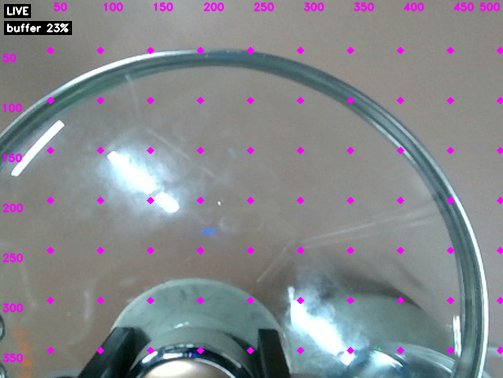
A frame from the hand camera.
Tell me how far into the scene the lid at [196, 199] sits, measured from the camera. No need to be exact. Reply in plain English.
I'd estimate 221 mm.

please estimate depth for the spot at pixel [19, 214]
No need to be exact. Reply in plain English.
186 mm or so.

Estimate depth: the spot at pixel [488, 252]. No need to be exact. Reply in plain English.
The depth is 519 mm.

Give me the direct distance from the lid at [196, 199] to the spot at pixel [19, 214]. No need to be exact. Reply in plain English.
I get 84 mm.

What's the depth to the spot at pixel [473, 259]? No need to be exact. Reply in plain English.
Depth: 184 mm.

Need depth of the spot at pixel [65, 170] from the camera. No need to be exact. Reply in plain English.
The spot at pixel [65, 170] sits about 187 mm away.

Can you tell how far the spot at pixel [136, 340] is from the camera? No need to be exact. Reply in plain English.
I'd estimate 148 mm.

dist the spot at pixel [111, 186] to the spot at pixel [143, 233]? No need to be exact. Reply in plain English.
~28 mm

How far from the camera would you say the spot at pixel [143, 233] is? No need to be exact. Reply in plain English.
It's roughly 206 mm from the lens.

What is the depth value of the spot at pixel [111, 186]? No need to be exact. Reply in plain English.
It's about 195 mm away.

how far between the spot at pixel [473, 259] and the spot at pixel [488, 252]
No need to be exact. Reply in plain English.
About 385 mm apart.

